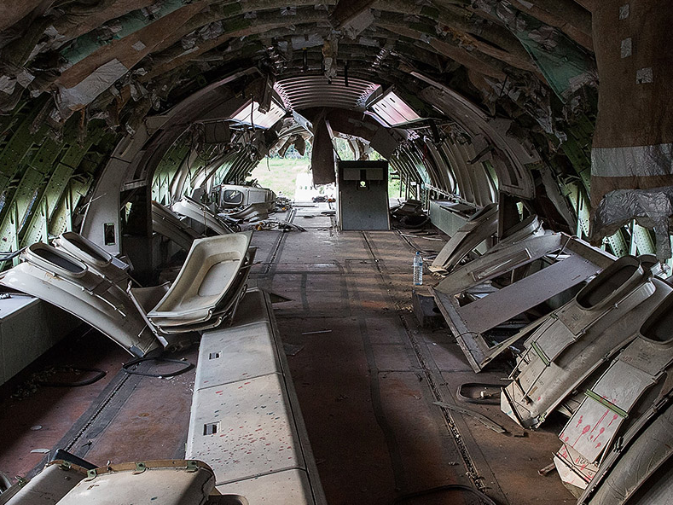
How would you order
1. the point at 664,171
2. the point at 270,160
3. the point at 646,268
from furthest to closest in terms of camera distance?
the point at 270,160 → the point at 646,268 → the point at 664,171

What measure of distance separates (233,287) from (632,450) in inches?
212

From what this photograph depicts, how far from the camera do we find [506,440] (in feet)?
20.6

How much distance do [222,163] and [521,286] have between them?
17.9 meters

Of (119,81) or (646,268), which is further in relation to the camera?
(119,81)

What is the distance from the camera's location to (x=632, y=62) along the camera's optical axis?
13.2 feet

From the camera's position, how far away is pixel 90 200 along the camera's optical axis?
12.2 meters

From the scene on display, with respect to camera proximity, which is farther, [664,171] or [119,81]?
[119,81]

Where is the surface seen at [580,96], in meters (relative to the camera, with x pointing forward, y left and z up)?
(6.88, -2.54, 1.62)

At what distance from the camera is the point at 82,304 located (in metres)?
8.40

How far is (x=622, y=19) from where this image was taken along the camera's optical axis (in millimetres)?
4051

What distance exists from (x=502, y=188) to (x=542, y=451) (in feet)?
27.5

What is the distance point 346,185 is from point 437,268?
329 inches

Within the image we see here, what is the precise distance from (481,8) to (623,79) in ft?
10.9

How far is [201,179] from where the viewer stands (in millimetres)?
23532

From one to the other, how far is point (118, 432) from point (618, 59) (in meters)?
5.49

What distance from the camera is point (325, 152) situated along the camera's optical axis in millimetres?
22957

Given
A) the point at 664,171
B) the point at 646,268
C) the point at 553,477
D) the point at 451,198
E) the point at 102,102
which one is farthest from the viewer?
the point at 451,198

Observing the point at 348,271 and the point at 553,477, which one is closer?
the point at 553,477

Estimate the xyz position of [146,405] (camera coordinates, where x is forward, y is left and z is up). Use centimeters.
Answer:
(726, 208, -167)

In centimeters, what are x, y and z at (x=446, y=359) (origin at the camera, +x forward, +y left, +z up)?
(861, -143, -139)

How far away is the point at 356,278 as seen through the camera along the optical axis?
13951mm

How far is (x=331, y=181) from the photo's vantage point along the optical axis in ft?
77.0
